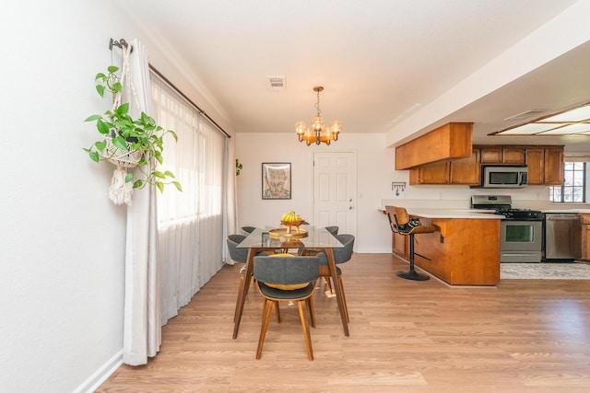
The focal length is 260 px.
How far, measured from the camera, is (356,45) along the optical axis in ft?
7.24

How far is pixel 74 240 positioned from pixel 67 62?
37.8 inches

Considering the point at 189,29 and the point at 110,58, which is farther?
the point at 189,29

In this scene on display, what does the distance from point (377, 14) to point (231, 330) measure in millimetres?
2765

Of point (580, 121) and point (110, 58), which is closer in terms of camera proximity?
point (110, 58)

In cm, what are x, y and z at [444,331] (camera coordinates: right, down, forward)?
(132, 119, 225)

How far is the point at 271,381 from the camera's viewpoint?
1.65 meters

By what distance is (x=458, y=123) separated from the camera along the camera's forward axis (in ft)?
11.5

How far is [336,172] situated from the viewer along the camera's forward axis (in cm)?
531

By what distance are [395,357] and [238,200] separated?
403cm

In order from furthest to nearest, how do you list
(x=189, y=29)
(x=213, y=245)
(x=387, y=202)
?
(x=387, y=202) → (x=213, y=245) → (x=189, y=29)

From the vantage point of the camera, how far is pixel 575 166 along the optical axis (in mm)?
5766

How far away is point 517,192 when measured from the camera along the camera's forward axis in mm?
5387

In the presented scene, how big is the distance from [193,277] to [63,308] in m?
1.63

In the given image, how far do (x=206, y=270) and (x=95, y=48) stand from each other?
2657mm

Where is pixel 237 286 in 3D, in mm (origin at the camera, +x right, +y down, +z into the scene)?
(-749, 1174, 3328)

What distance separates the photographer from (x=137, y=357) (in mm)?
1744

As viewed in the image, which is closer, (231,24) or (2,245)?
(2,245)

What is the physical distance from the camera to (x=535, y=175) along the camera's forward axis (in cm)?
513

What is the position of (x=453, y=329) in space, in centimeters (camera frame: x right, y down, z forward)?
(142, 119, 230)

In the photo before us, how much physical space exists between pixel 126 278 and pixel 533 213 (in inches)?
246

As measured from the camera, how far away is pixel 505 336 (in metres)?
2.18

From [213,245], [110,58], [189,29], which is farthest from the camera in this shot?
[213,245]
